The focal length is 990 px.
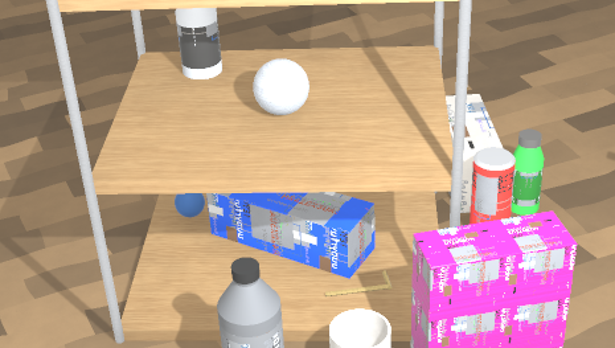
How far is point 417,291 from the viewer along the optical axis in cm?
106.4

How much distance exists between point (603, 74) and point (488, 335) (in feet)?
2.66

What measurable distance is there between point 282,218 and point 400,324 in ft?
0.68

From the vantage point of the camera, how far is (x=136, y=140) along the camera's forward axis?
3.769 feet

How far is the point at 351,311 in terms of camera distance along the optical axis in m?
1.12

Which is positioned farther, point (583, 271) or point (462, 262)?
point (583, 271)

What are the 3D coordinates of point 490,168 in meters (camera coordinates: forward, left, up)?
(1.257, -0.231, 0.007)

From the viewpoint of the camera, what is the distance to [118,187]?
108.2cm

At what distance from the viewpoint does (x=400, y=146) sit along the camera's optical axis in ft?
3.65

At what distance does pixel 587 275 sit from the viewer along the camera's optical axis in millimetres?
1276

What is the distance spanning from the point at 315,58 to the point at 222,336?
1.361ft

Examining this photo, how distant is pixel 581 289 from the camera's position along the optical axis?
4.116 ft

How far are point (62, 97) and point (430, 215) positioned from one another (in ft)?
2.42

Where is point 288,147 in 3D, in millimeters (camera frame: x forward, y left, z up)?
(1121, 21, 30)

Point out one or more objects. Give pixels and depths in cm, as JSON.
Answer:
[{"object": "bottle", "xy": [251, 336], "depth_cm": 105.3}, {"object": "can", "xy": [492, 185], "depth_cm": 126.8}]

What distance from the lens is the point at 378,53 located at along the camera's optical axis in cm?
130.9
